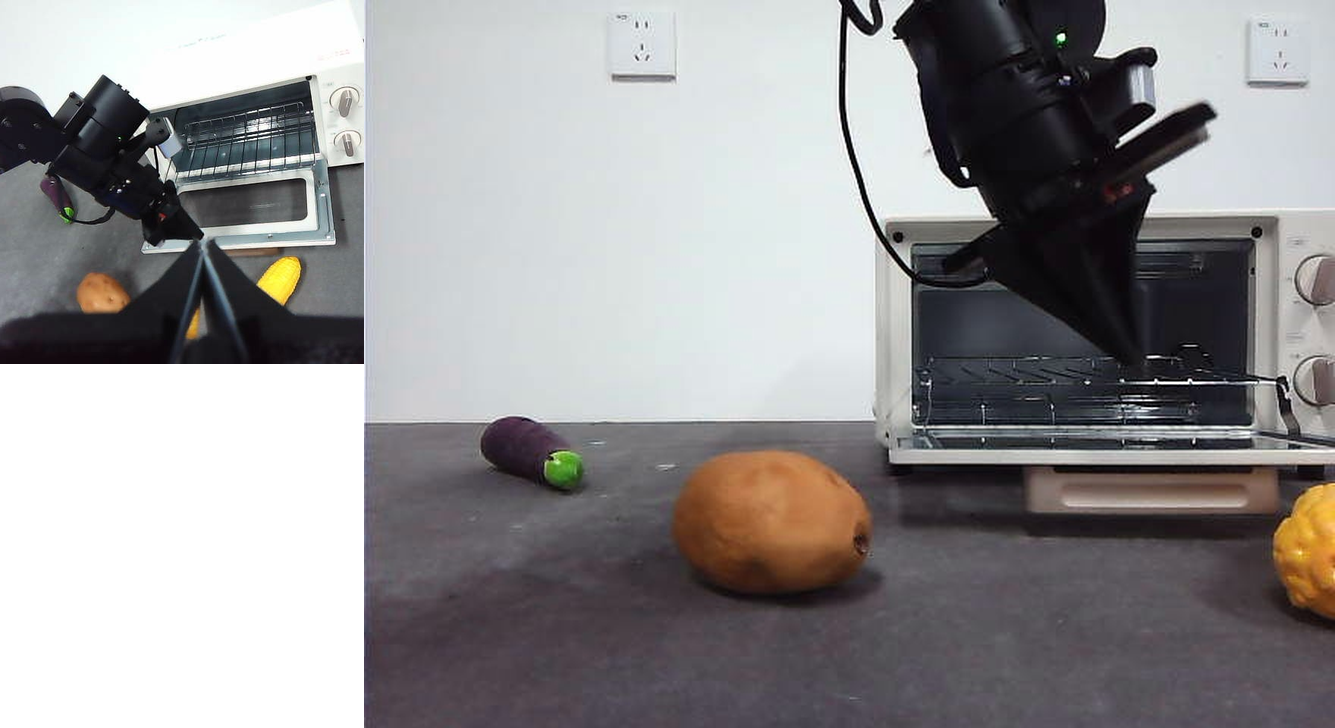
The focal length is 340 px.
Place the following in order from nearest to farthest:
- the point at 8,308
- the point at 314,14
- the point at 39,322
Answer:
the point at 39,322
the point at 314,14
the point at 8,308

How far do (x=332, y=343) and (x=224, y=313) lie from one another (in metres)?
0.036

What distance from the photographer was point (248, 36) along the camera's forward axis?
1.847ft

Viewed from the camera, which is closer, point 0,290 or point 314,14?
point 314,14

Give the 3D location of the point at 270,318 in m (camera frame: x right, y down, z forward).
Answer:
(0.015, 0.024, 0.058)

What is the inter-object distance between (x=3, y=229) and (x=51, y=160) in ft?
1.802

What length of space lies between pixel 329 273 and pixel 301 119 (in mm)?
295

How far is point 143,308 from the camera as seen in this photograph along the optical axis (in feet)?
0.263

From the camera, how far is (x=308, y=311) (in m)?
0.427

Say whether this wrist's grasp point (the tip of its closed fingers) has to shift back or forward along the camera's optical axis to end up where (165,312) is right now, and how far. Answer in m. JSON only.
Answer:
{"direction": "back", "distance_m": 0.055}

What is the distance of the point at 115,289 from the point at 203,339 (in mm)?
441

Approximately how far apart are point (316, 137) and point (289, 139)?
0.045m

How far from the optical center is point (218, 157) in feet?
2.067

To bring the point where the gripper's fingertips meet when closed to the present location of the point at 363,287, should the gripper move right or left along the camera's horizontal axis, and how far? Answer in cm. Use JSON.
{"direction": "right", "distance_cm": 21.9}

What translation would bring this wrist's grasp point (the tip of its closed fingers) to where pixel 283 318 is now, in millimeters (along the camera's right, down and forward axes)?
(8, -2, -75)

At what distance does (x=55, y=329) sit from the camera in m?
0.055

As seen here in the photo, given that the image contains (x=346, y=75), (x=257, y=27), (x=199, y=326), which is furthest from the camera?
(x=257, y=27)

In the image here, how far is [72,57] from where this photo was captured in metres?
0.954

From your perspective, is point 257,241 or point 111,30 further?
point 111,30

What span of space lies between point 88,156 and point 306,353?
324mm

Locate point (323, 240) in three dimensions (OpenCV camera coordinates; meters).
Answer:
(0.187, 0.078, 0.441)

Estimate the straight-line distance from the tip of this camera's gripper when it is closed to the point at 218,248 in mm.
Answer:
14

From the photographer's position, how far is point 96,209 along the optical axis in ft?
2.400

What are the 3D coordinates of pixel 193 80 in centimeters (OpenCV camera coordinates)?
(1.7, -15.7, 52.9)

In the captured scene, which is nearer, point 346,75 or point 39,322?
point 39,322

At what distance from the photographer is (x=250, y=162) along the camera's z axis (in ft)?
1.901

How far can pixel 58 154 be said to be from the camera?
34.3cm
